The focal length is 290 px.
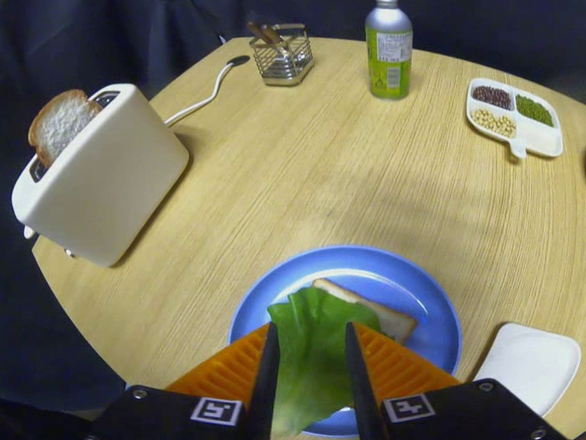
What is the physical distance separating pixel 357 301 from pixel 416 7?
0.661 metres

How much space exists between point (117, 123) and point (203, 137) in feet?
0.619

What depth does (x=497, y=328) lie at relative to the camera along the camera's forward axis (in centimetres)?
20.7

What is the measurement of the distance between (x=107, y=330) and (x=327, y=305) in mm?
318

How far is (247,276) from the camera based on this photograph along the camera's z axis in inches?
11.92

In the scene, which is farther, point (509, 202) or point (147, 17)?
point (147, 17)

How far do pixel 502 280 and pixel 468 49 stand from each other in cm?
55.5

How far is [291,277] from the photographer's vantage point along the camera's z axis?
0.272m

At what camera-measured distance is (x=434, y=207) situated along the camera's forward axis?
28.6cm

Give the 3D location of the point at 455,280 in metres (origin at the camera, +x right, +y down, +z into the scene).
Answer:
(0.157, 0.069, 0.244)

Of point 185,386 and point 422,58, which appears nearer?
point 185,386

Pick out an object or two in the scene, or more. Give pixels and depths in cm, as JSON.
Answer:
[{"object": "toaster", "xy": [106, 177], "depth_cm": 28.0}, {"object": "bread slice", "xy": [400, 326], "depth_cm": 22.3}, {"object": "table", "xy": [336, 173], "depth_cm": 33.9}, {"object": "blue plate", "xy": [434, 304], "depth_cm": 22.0}]

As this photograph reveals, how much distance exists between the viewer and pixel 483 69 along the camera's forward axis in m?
0.377

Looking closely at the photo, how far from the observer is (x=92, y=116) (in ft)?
0.811

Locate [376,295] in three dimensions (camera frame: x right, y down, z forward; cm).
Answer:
(7.6, 8.1, 25.1)

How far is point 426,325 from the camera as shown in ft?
0.726

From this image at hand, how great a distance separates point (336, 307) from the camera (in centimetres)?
23.7

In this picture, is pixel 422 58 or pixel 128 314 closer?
pixel 128 314
